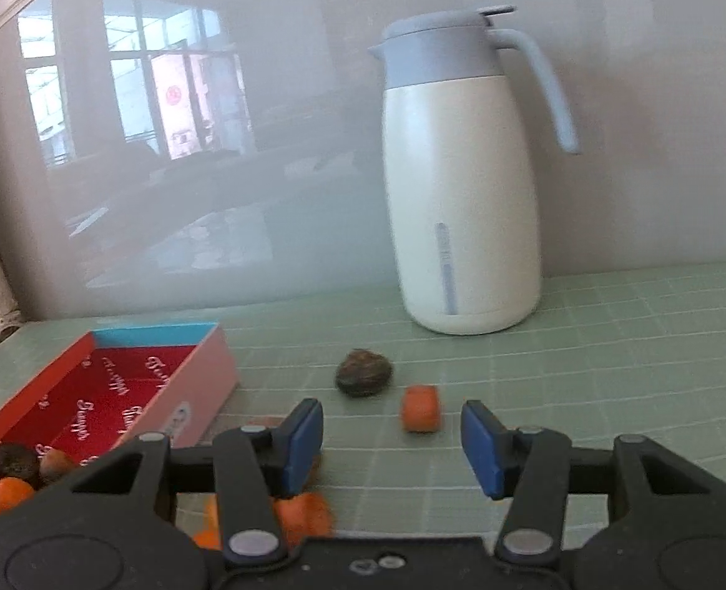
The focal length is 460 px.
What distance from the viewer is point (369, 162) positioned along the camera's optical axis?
1.584ft

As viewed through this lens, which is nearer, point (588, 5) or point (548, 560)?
point (548, 560)

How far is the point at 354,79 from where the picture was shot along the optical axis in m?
0.450

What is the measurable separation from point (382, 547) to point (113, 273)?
2.286 ft

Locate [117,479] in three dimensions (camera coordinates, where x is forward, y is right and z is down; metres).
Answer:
(0.076, -0.048, 0.035)

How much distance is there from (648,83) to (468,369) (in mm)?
344

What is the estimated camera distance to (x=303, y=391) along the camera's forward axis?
36.7 cm

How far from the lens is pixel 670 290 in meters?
0.382

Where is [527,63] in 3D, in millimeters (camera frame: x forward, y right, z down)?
(398, 159, -229)

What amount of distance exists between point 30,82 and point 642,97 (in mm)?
843

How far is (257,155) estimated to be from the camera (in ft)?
1.674

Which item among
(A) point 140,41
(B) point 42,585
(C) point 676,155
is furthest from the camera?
(A) point 140,41

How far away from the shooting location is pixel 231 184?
533 mm

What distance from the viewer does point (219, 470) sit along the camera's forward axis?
0.254 feet

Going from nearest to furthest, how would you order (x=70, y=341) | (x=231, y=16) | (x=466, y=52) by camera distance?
(x=466, y=52) → (x=231, y=16) → (x=70, y=341)

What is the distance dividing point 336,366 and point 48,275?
1.994ft

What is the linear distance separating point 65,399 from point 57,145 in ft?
1.398

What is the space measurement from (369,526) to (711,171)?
47.8 cm

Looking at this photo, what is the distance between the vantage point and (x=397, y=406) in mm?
327

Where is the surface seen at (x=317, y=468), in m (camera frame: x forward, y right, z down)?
(0.283, -0.030, 0.110)

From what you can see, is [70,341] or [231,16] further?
[70,341]

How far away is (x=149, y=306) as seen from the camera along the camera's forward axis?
642 mm

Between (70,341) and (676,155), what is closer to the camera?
(676,155)
